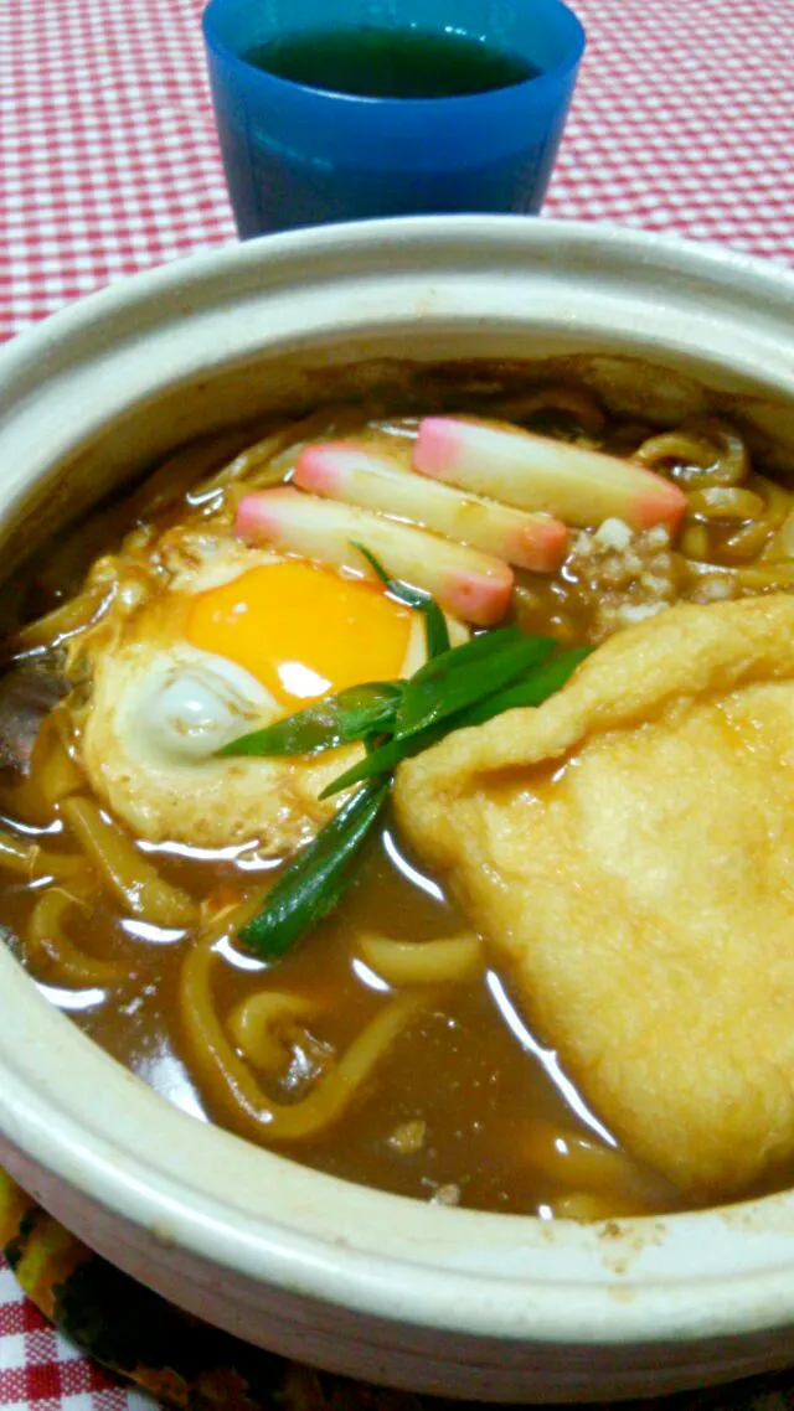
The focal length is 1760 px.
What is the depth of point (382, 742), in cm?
30.7
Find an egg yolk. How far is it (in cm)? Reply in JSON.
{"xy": [303, 628], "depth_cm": 32.5}
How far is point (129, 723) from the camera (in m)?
0.314
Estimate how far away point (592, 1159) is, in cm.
27.0
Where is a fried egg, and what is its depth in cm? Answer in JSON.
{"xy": [232, 688], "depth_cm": 31.9}
